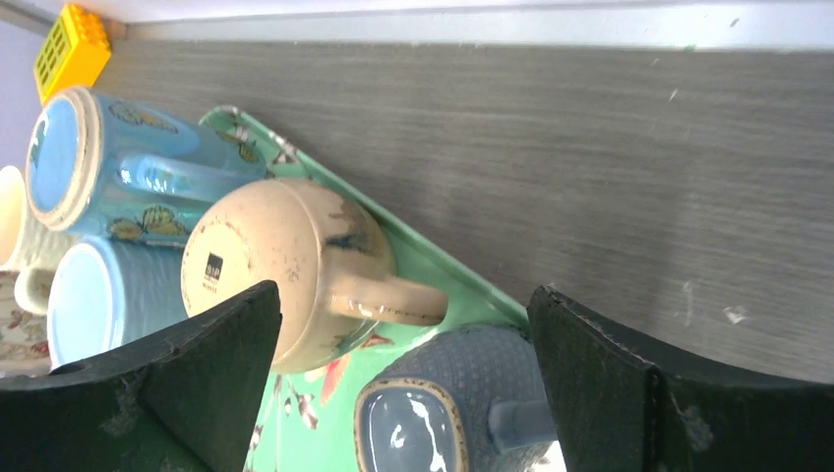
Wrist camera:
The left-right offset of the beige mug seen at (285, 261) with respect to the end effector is 51 millimeters left.
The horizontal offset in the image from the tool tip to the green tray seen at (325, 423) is 51 millimeters left.
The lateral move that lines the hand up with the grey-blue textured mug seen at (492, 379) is 31 millimeters right.
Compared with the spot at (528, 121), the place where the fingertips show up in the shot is lower.
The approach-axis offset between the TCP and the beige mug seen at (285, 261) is 28 millimeters.
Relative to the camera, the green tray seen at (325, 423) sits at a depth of 266 millimeters.
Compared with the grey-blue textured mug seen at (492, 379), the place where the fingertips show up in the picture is higher.
